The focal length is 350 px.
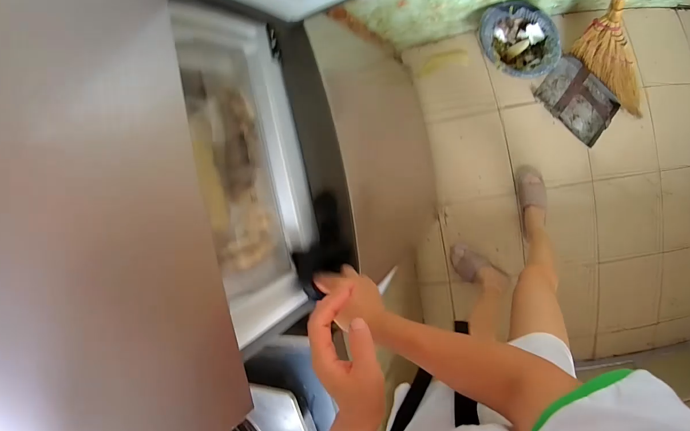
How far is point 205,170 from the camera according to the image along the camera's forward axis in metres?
0.458

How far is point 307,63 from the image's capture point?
0.552 meters

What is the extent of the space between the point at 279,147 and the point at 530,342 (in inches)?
19.91

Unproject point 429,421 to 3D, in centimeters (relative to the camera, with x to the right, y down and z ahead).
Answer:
(11.5, 26.7, 39.4)

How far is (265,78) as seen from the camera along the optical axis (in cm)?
55.2

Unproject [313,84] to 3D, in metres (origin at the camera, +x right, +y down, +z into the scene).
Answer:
(-0.050, -0.219, 0.557)

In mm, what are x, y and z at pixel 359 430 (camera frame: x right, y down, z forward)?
(18, 213, 303)

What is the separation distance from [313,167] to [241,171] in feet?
0.429

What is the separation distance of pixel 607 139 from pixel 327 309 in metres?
1.111

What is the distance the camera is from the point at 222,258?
0.466m

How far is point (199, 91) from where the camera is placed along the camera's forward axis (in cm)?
44.0

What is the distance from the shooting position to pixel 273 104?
21.87 inches

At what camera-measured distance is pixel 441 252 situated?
1257mm

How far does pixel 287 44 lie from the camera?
0.549 m

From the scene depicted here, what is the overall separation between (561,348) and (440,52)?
100.4 cm

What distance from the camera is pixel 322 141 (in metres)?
0.570
